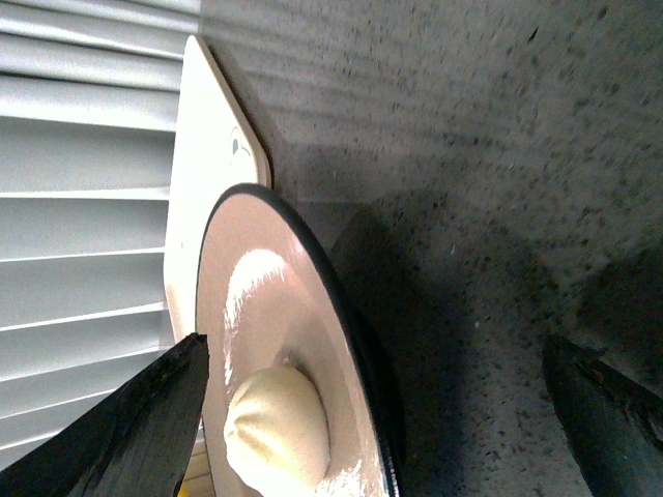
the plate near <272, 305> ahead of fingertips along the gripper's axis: 10.4 centimetres
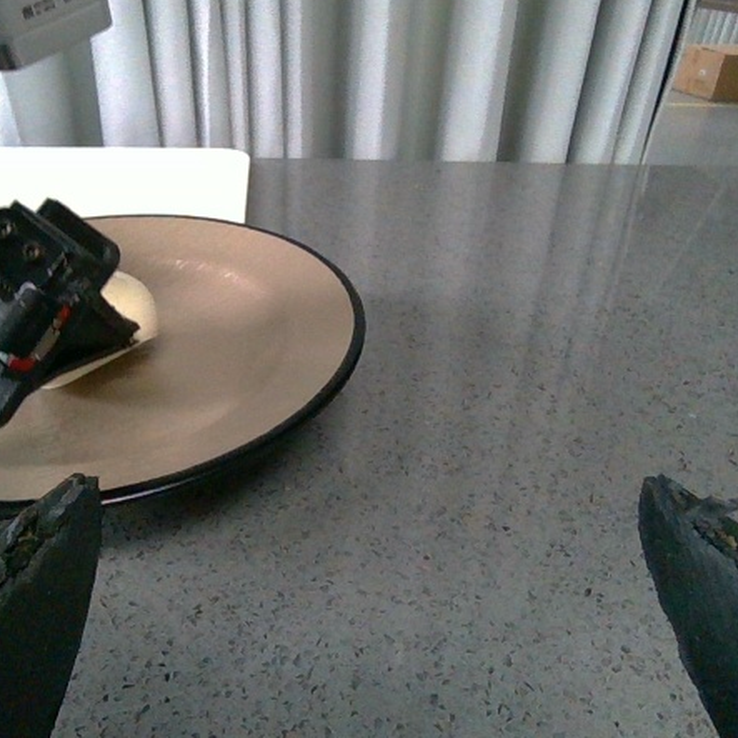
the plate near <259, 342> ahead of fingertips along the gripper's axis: 18.8 centimetres
